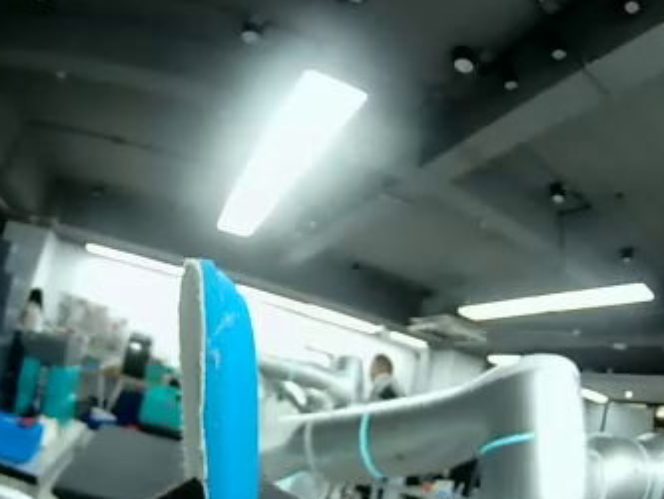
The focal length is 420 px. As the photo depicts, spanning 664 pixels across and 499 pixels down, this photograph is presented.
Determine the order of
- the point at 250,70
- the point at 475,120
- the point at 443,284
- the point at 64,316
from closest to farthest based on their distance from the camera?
the point at 475,120
the point at 250,70
the point at 64,316
the point at 443,284

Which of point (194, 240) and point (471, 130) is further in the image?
point (194, 240)

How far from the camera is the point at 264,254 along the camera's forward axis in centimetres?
479.5

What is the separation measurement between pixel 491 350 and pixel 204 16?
18.045ft

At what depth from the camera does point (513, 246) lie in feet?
12.051

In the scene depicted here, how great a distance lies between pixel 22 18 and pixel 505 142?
10.150 ft

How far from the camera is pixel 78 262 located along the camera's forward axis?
4323 mm

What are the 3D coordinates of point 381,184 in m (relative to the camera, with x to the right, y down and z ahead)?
(0.367, -0.466, 3.005)

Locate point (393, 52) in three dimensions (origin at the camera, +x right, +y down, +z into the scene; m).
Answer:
(0.390, -1.085, 2.150)

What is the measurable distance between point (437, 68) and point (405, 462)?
2.211 meters

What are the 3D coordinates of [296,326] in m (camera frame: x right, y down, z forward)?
(-0.436, 0.943, 5.132)

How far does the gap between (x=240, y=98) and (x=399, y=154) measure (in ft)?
3.697

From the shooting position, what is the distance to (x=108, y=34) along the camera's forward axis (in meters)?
2.184

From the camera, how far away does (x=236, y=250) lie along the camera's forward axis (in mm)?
4707

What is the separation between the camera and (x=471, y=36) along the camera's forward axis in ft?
6.243

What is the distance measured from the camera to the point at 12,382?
55.64 inches

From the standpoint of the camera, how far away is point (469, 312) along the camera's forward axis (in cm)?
435.3

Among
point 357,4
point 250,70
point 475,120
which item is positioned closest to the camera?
point 357,4

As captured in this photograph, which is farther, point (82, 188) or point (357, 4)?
point (82, 188)

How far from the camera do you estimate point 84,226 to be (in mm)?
4254

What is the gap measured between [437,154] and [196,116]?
1.740m

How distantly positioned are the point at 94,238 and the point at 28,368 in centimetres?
322.9

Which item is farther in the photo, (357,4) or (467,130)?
(467,130)
